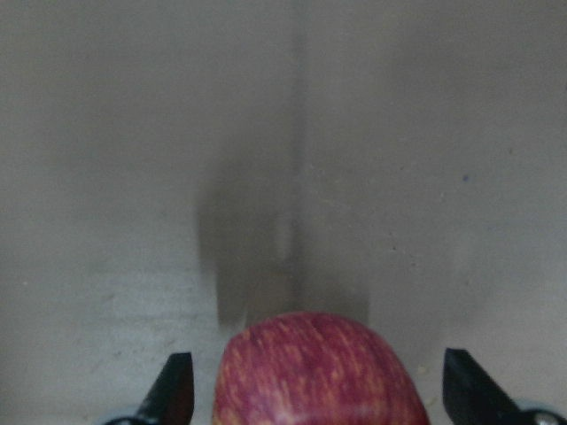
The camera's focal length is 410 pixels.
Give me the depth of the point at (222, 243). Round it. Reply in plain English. 6 inches or so.
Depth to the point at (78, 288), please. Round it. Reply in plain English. 6 inches.
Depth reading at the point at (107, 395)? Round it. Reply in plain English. About 7 inches from the camera.
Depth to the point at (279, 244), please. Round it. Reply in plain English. That's 6 inches.
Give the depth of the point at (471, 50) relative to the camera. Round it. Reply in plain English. About 6 inches from the camera.
